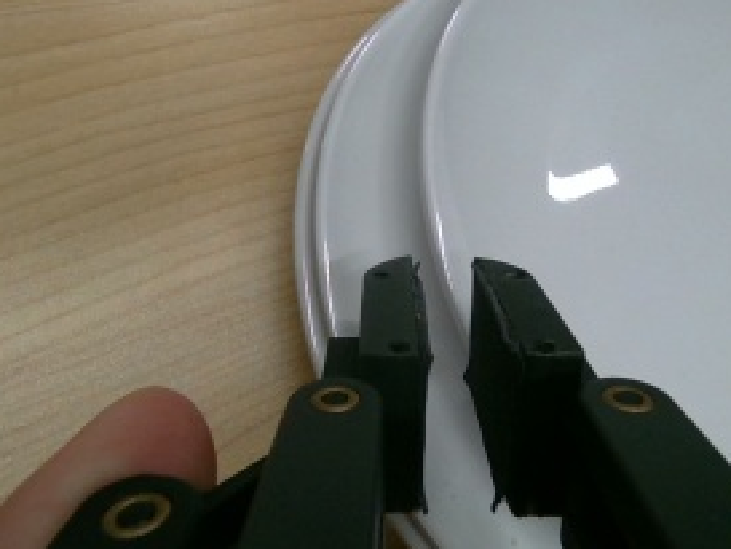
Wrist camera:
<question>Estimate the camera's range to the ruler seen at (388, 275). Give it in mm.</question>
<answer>This photo doesn't show any ruler.</answer>
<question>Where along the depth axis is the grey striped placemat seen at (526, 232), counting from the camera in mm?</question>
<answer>I can't spot any grey striped placemat.</answer>
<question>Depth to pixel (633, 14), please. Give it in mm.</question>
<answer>I'd say 175mm.</answer>
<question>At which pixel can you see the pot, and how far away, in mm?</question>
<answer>No pot in view, so I can't say.</answer>
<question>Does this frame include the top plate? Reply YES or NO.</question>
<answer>YES</answer>
